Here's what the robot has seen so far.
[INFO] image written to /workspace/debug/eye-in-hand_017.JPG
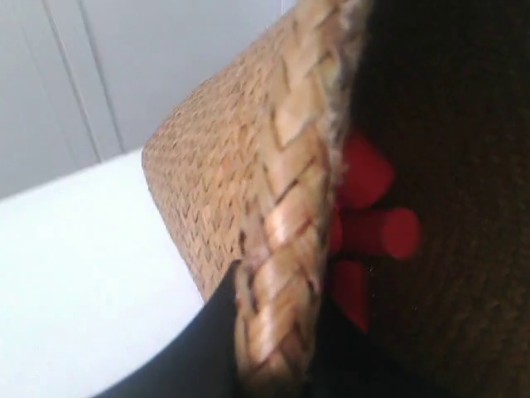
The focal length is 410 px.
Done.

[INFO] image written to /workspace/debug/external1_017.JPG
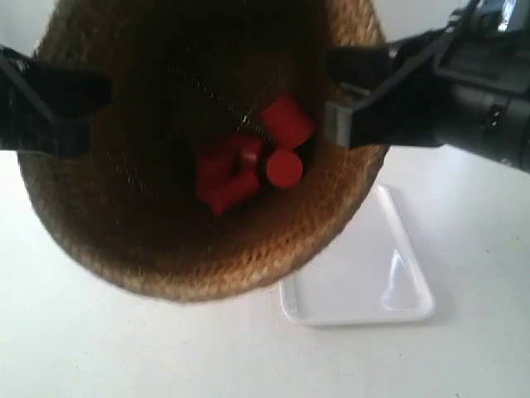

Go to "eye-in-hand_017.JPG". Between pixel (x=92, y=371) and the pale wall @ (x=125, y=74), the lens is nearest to pixel (x=92, y=371).
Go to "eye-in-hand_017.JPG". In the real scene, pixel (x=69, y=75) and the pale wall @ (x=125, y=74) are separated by 7.6 cm, point to point.
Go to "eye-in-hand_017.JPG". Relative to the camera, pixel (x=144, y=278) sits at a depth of 50.2 cm.
